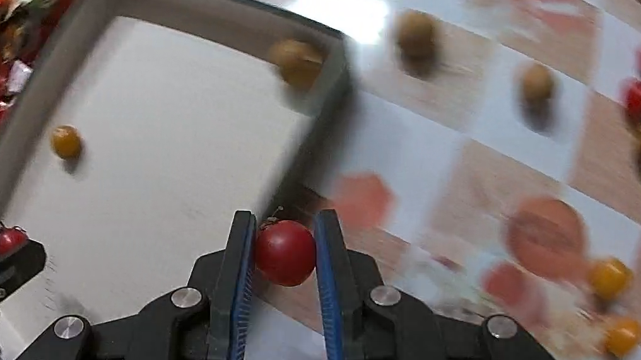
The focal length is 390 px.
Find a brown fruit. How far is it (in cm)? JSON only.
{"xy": [297, 61], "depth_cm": 20.6}
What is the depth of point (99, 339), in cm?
6.4
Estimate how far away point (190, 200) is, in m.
0.216
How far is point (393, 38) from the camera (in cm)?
22.2
